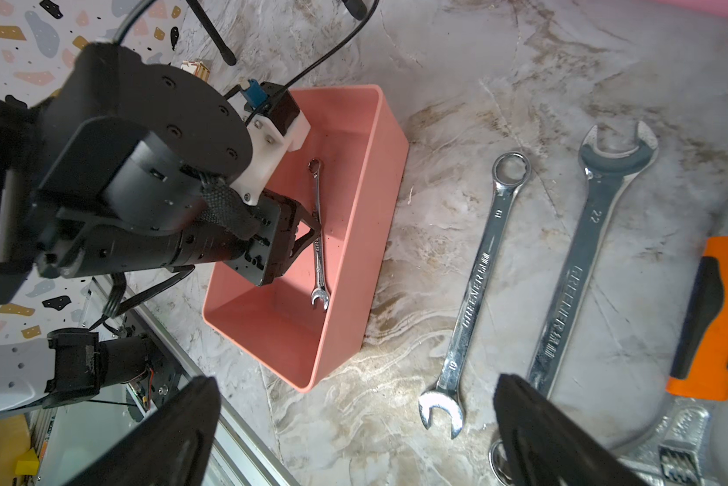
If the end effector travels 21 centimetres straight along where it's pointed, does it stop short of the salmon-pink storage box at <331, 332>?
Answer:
No
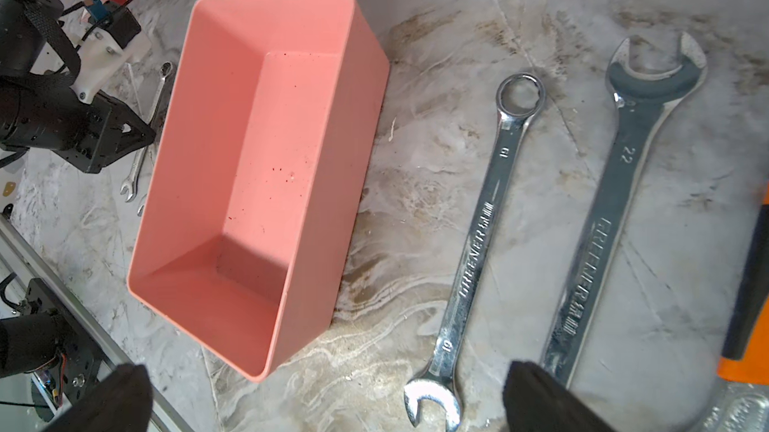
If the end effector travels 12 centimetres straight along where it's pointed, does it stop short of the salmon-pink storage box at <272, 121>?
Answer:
Yes
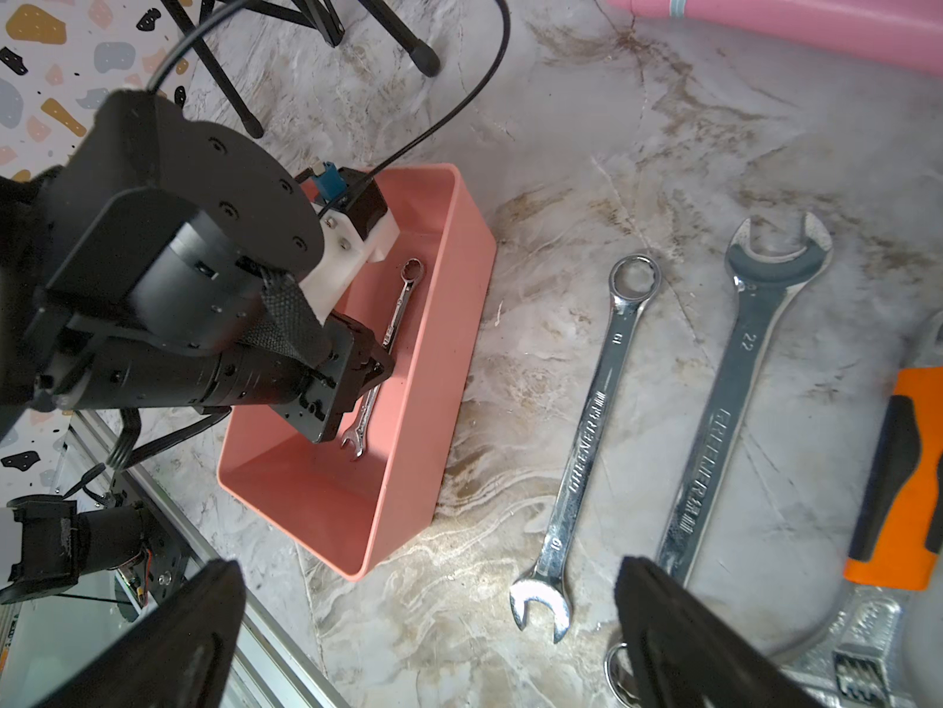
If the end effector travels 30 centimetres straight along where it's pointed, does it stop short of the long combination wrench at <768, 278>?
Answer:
No
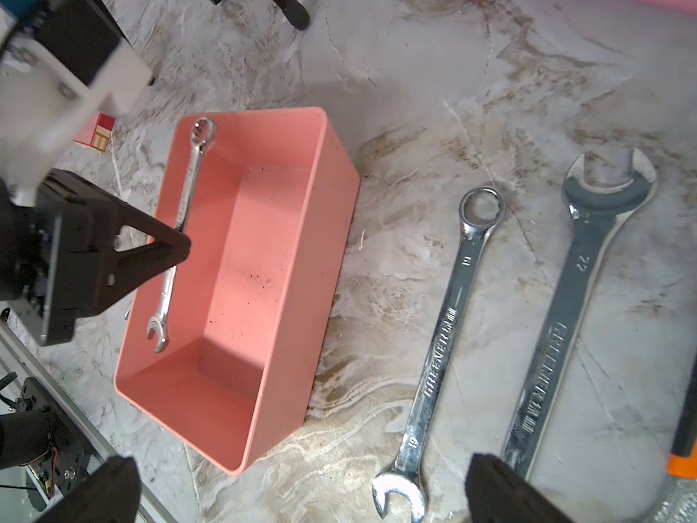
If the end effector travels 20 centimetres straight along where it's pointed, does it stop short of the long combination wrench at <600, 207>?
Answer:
No
